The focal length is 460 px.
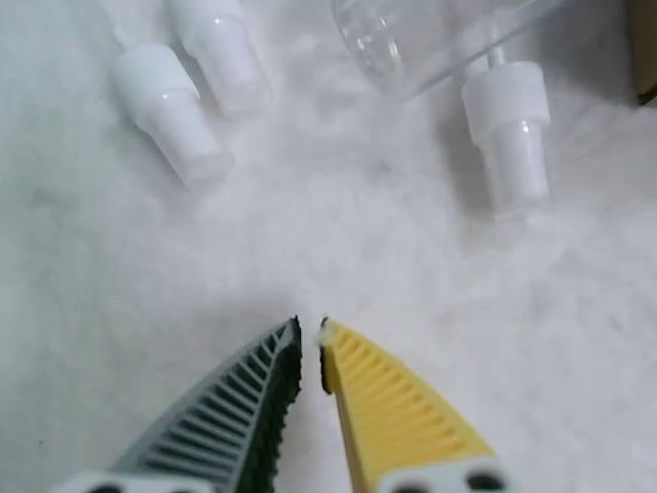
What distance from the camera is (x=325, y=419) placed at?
0.145 metres

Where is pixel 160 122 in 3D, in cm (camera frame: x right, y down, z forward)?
(-5.6, -4.1, 15.3)

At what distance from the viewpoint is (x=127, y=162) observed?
164 millimetres

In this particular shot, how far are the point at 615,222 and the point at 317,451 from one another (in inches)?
4.72

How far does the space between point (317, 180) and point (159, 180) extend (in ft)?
0.182

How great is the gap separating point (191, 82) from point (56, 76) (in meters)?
0.055

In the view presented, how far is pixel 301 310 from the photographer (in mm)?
152

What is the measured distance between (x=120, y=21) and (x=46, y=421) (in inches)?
5.65

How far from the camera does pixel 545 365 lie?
0.476 feet

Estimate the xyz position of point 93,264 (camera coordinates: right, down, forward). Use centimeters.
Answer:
(-8.1, 0.6, 15.9)

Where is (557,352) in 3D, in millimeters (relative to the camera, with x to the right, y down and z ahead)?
(71, 33, 146)

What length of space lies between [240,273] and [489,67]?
0.108m

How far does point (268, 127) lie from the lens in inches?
6.42

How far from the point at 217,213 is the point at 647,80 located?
0.480 feet

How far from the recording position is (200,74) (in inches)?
6.62

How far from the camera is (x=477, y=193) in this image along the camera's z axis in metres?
0.155

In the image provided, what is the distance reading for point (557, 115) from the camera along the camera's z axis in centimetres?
15.7

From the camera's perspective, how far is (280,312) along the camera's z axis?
0.152 metres
